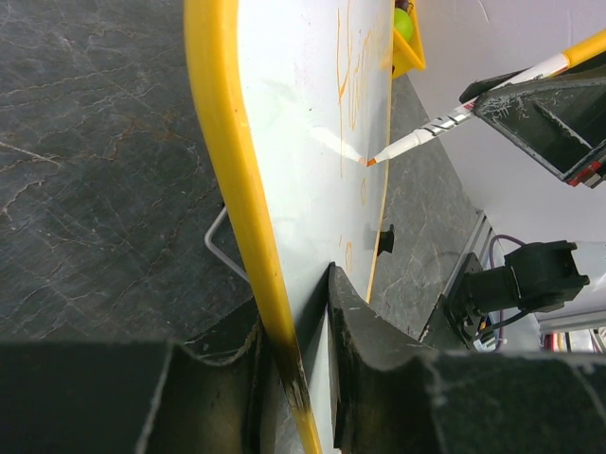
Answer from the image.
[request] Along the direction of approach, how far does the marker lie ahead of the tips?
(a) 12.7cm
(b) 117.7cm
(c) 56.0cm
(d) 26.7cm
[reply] (a) 12.7cm
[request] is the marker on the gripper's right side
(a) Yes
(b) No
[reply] (a) Yes
